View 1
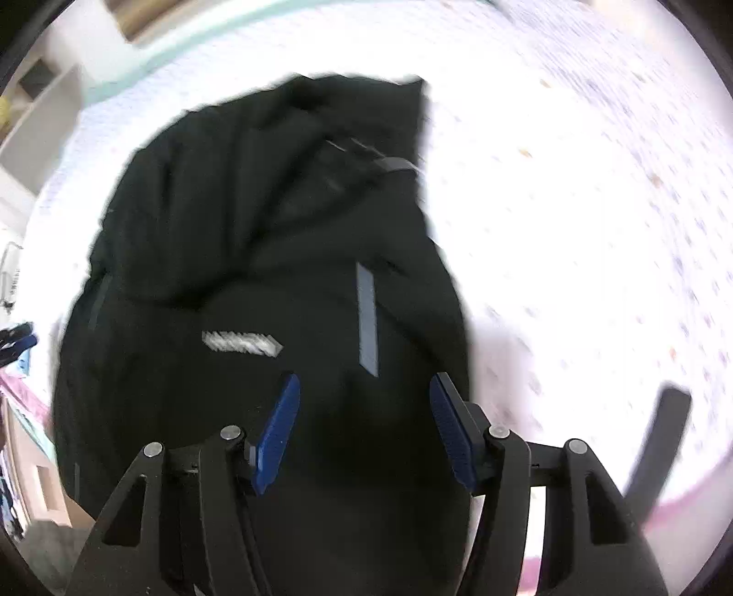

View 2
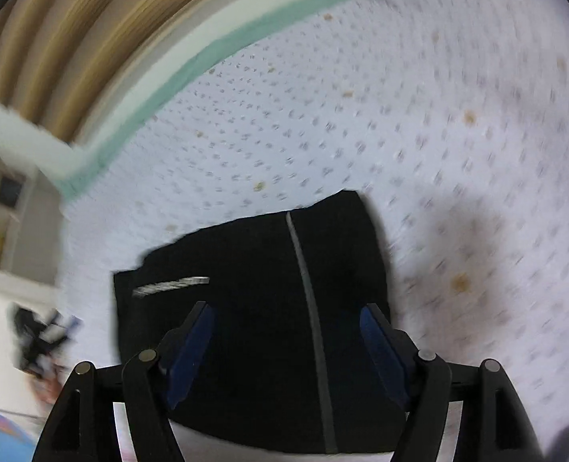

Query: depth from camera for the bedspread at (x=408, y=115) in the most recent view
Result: About 289 mm.
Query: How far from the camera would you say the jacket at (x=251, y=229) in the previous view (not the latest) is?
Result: Approximately 214 mm.
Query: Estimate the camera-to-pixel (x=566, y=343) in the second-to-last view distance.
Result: About 166 mm.
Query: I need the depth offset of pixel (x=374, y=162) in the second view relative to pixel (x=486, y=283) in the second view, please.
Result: 110 mm more distance.
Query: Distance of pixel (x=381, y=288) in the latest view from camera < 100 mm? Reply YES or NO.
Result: NO
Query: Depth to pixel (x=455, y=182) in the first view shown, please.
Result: I'd say 232 mm.
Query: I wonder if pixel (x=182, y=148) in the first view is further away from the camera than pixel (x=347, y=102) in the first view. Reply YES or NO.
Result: NO
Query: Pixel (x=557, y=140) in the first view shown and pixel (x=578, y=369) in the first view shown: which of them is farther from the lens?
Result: My answer is pixel (x=557, y=140) in the first view shown.
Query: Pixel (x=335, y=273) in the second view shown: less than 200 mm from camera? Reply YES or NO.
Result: NO
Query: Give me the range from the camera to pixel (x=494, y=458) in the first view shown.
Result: Approximately 65 mm.
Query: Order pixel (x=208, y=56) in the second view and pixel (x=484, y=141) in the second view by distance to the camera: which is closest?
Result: The closer one is pixel (x=484, y=141) in the second view.
